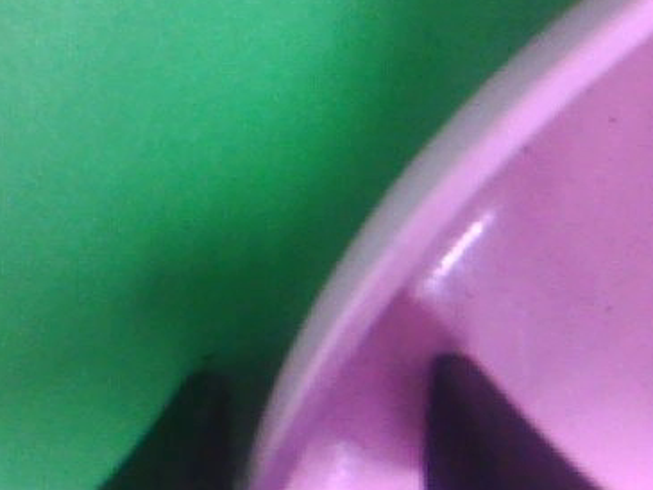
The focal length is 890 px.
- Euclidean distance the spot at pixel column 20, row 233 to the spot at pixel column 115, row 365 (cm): 2.1
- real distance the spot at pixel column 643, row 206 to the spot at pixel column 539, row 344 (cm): 2.2
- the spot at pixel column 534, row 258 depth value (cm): 11.1
